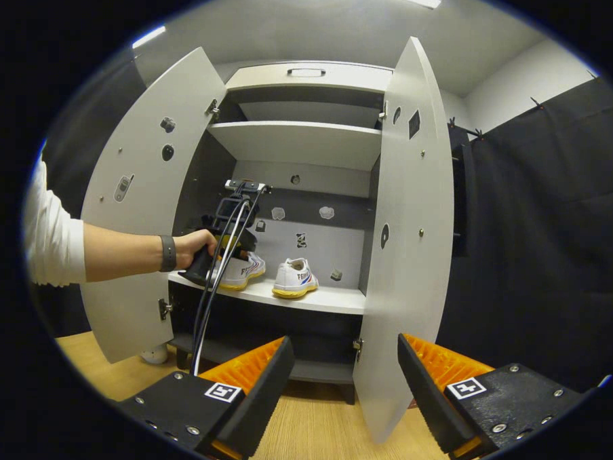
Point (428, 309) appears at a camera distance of 14.2 cm.
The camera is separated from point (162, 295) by 41.3 cm.
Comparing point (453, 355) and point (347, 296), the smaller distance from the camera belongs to point (453, 355).
